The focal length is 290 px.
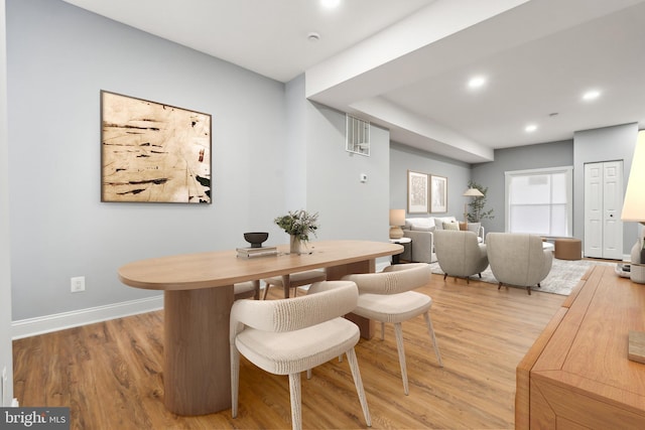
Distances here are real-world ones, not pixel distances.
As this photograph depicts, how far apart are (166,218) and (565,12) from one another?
12.6ft

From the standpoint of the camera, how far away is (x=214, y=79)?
3385 mm

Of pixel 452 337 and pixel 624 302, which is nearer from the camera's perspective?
pixel 624 302

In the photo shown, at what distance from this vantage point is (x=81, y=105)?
8.39 feet

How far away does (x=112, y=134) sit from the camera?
2.69m

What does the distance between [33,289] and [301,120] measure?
3145mm

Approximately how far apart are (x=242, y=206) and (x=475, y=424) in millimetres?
3032

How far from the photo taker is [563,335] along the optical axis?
81 centimetres

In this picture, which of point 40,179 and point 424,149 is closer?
point 40,179

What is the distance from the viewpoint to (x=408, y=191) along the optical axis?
6.55 meters

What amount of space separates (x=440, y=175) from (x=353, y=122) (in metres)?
4.18

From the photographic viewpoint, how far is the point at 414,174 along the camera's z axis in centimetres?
672

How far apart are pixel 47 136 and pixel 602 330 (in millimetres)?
3621

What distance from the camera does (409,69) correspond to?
3006mm

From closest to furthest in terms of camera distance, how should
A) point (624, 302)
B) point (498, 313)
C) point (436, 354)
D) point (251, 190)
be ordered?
point (624, 302) < point (436, 354) < point (498, 313) < point (251, 190)

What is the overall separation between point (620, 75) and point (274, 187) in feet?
15.6

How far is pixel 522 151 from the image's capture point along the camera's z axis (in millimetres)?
7789

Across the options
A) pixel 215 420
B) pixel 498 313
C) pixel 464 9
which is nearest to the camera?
pixel 215 420

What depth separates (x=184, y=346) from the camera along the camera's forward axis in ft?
4.82

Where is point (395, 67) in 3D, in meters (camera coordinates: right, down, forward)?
(0.75, -1.51, 2.96)

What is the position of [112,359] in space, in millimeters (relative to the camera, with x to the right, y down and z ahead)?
(-1474, 1011, 2029)

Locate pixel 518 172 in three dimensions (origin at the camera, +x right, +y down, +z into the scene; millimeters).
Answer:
(5308, -1146, 7832)

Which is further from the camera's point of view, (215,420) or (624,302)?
(215,420)
